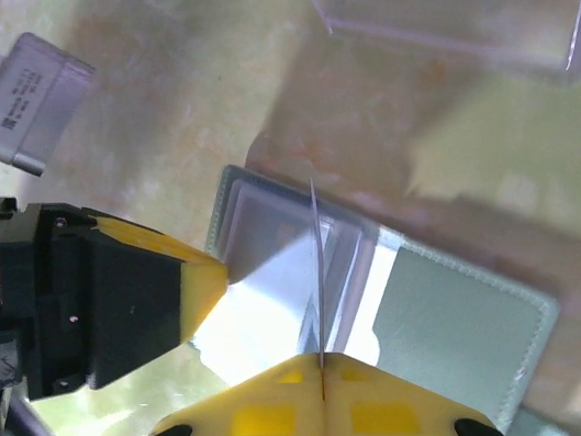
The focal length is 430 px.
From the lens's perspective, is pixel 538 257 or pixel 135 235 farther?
pixel 135 235

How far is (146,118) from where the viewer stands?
0.886ft

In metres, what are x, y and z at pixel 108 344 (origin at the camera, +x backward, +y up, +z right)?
(-0.167, -0.048, -0.069)

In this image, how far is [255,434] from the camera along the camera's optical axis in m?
0.073

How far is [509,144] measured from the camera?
0.486 ft

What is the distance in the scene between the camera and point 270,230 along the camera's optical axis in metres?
0.199

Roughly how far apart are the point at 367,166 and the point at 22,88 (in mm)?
128

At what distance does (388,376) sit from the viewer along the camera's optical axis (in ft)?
0.258

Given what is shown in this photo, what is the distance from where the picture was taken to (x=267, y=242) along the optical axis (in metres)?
0.200

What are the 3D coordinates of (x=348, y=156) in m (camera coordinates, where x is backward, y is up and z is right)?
(-0.187, 0.027, 0.026)

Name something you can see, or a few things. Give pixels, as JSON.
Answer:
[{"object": "clear plastic box", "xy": [455, 10]}]

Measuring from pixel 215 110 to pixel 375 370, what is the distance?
0.609 feet

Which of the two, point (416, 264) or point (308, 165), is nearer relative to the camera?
point (416, 264)

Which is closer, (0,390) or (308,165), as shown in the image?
(0,390)

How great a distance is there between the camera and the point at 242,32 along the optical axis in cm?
22.2

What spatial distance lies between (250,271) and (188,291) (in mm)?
36

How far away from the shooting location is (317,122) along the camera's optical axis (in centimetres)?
19.6

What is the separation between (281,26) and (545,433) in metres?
0.202
